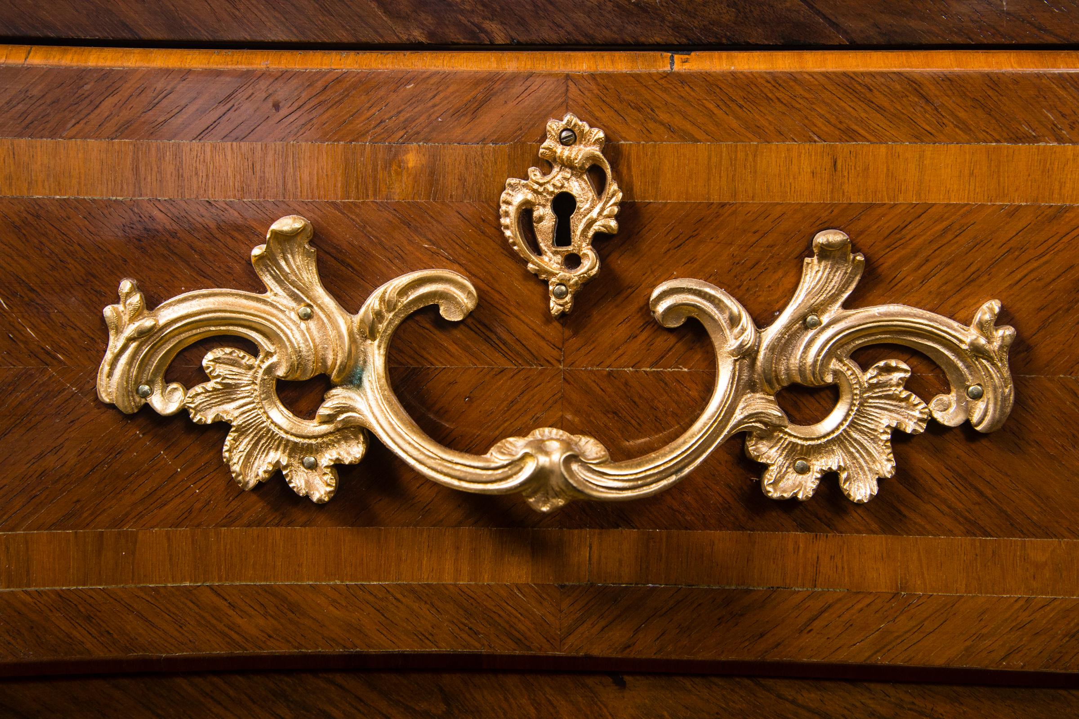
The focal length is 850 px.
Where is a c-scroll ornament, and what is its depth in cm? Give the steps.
Location: (550, 450)
Opposite edges: (104, 373), (1010, 392)
Size in the image = √((1010 - 104)² + (392 - 373)²) = 906 px
Actual size ≈ 20.0 cm
Depth = focal length · actual size / size in the image = 850 · 20.0 / 906 = 18.8 cm
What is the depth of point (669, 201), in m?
0.190
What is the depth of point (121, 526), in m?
0.195
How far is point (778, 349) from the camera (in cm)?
18.8
